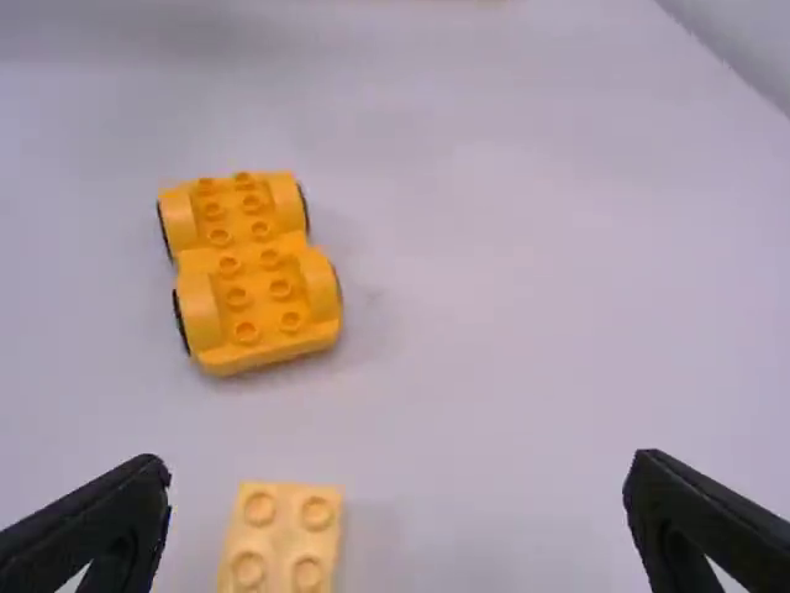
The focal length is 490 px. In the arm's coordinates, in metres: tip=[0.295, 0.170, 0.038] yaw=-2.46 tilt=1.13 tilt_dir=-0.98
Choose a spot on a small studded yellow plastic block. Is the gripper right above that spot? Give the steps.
Small studded yellow plastic block: pixel (282, 545)
Where the gripper would land: (358, 560)
Gap right in the image: about -0.024 m
Gap up in the image: about -0.001 m
Image right, in the arm's axes = (cos(yaw), sin(yaw)) = (cos(-2.46), sin(-2.46)) = (-0.777, -0.630)
Image up, in the arm's axes = (-sin(yaw), cos(yaw)) = (0.630, -0.777)
Move = gap right * image right + gap up * image up = -0.024 * (-0.777, -0.630) + (-0.001) * (0.630, -0.777) = (0.018, 0.016) m
Goal = tip + move = (0.295, 0.170) + (0.018, 0.016) = (0.313, 0.186) m
Length of the move = sqrt(0.018^2 + 0.016^2) = 0.024 m
Lined up (within 0.02 m)? 0.024 >= 0.02, so no
